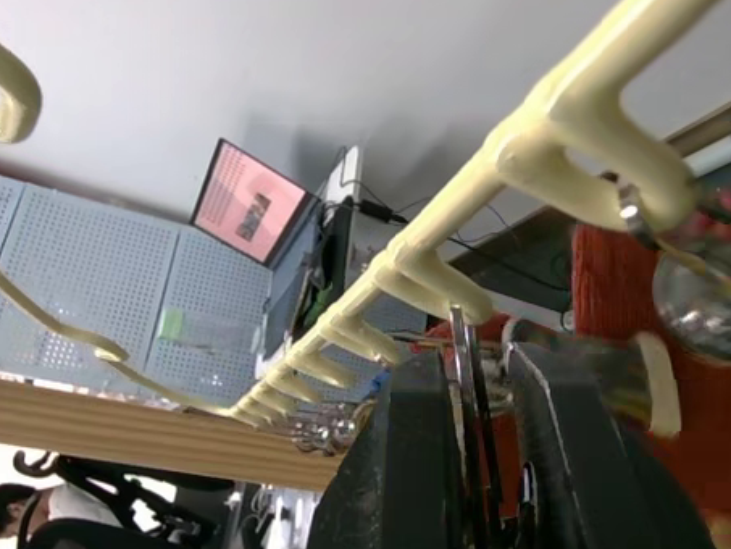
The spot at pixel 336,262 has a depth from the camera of 115.5 cm.
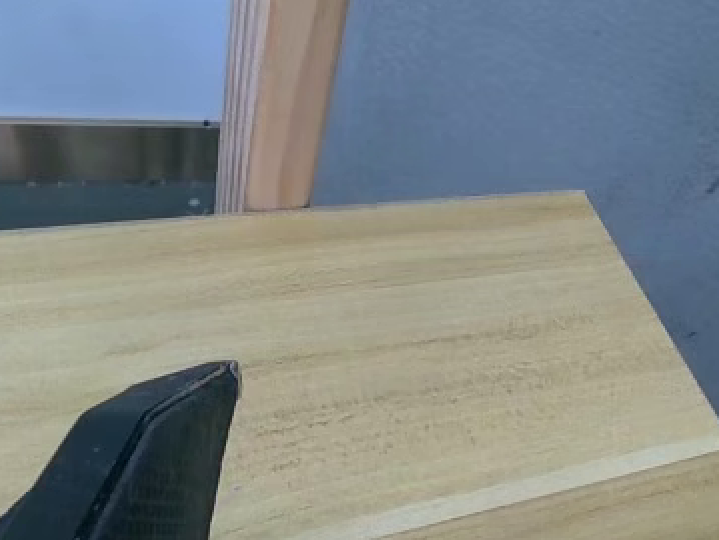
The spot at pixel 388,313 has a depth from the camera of 21.4 cm.
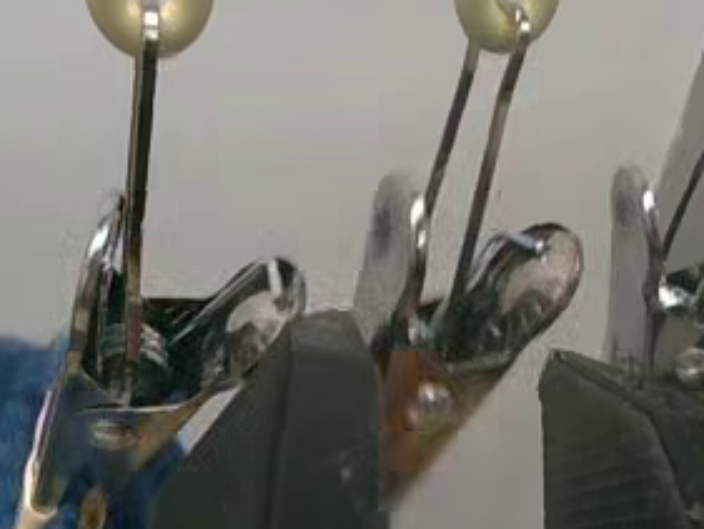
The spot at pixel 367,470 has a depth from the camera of 7.3 cm.
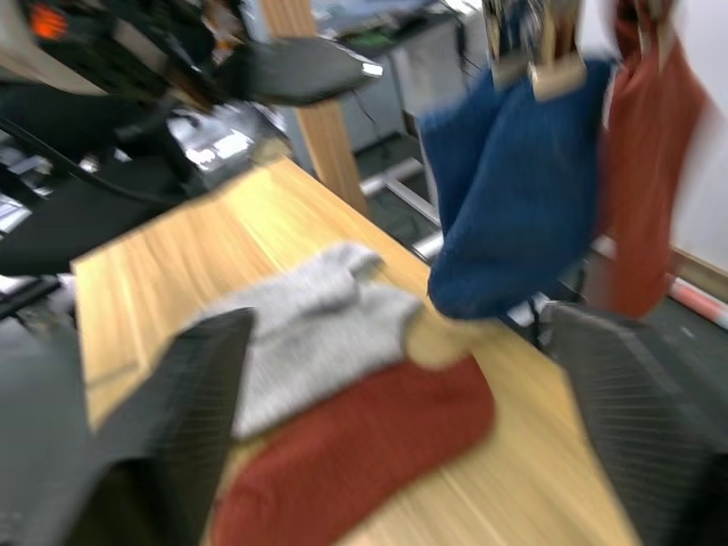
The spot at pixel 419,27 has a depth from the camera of 100.9 cm.
